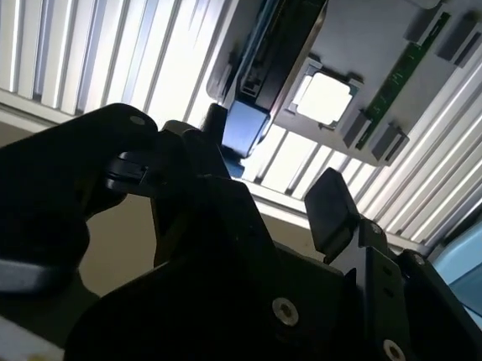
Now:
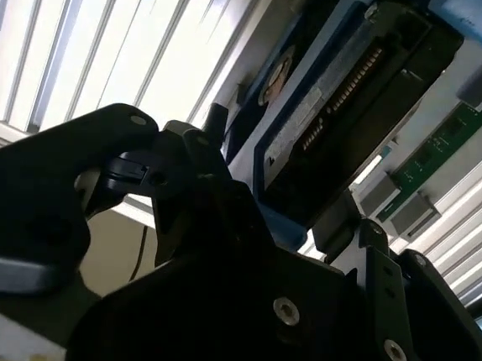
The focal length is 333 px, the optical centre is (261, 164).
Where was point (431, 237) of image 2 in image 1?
[411, 164]
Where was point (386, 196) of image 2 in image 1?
[360, 128]
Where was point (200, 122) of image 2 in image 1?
[205, 89]
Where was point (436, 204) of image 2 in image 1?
[408, 134]
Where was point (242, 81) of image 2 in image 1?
[232, 50]
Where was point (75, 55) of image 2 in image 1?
[105, 49]
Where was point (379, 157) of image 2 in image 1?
[350, 96]
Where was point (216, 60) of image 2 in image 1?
[210, 36]
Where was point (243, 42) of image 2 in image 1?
[228, 19]
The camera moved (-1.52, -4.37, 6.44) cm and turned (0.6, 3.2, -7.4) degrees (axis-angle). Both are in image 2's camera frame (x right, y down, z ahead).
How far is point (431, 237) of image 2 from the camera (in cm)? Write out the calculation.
Same point in image 1: (411, 164)
Lens distortion: small
Corrected for the turn = (411, 164) rotated by (-0.6, -3.2, 7.4) degrees = (388, 185)
Disparity in y = 185 - 237 = -52 px
Pixels from centre = 185 - 164 = 21 px
Depth = (focal length * move down - pixels from centre * move ahead) / disparity = (333 * (-4.37) - 21 * 6.44) / (-52) = (-1455.21 - 135.24) / (-52) = -1590.45 / (-52) = 30.6 cm
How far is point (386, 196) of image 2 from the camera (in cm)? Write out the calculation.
Same point in image 1: (360, 128)
Lens distortion: small
Corrected for the turn = (360, 128) rotated by (-0.6, -3.2, 7.4) degrees = (344, 144)
Disparity in y = 144 - 196 = -52 px
Pixels from centre = 144 - 164 = -20 px
Depth = (focal length * move down - pixels from centre * move ahead) / disparity = (333 * (-4.37) - (-20) * 6.44) / (-52) = (-1455.21 - (-128.8)) / (-52) = -1326.41 / (-52) = 25.5 cm
